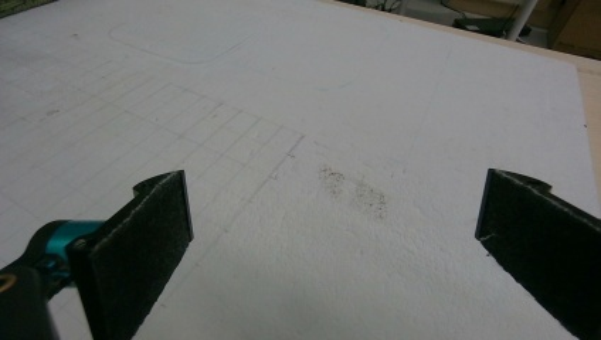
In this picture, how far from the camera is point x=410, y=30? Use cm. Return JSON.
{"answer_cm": 37.2}

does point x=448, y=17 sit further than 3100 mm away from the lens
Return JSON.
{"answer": false}

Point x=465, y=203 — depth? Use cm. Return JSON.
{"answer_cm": 19.5}

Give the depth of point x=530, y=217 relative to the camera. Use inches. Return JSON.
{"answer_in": 2.8}

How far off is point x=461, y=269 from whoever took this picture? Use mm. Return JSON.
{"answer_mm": 164}

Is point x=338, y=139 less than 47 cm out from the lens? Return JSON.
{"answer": true}

